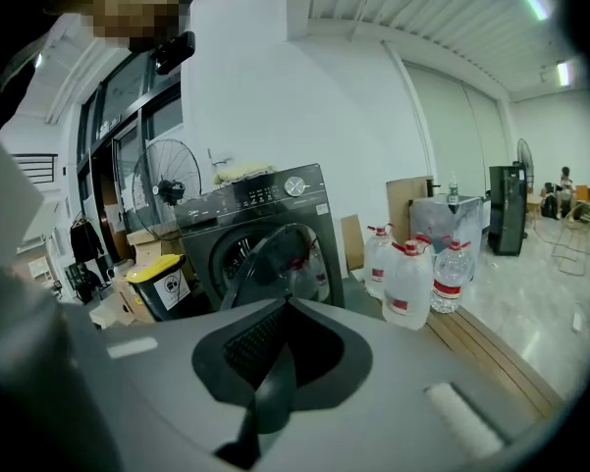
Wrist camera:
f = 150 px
Is the distance from the camera to the spot at 157,153 greater than the distance to the spot at 314,109?

yes

Tell me how far into the scene the spot at 152,237 sits, measured from the camera.

Somewhere near 105.9 cm.

Please tell me the depth of the spot at 197,169 as seen from the camera.

The depth is 110.4 cm.

Measure how far the spot at 314,109 and the spot at 152,237 are from each other.

I get 186.2 cm.

Quick sanity check: the spot at 343,205 more than 300 cm out from the camera?

no

I want to know how far the spot at 353,248 is from the camera.

Somewhere near 129.8 cm.

Quick one: depth of the spot at 213,152?

Somewhere near 108.5 cm.

need distance the spot at 343,205 to the spot at 213,152

123.2 cm

